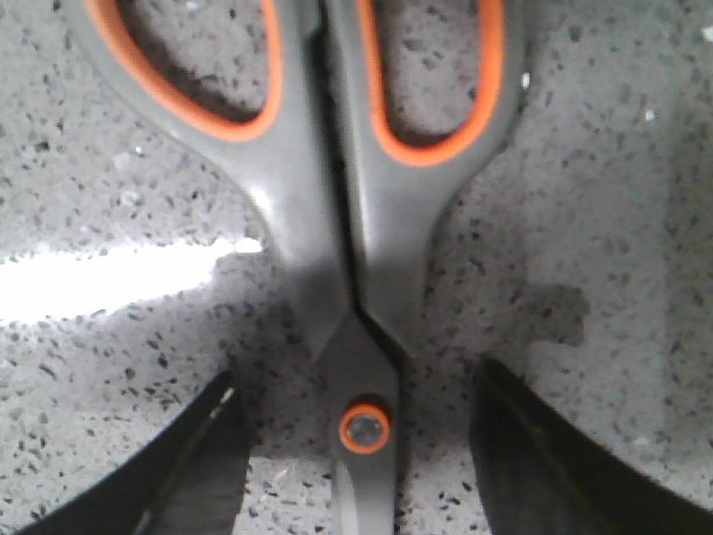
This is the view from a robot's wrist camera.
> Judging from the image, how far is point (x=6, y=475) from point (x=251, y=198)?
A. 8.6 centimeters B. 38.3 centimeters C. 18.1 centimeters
A
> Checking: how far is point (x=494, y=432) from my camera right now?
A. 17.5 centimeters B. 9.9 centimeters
B
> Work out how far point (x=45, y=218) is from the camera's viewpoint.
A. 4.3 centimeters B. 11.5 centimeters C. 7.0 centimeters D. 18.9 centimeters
B
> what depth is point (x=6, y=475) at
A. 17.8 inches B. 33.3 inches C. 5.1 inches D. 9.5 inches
C
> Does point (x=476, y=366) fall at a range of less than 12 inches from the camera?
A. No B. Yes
B
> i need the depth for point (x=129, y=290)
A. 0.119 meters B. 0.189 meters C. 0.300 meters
A
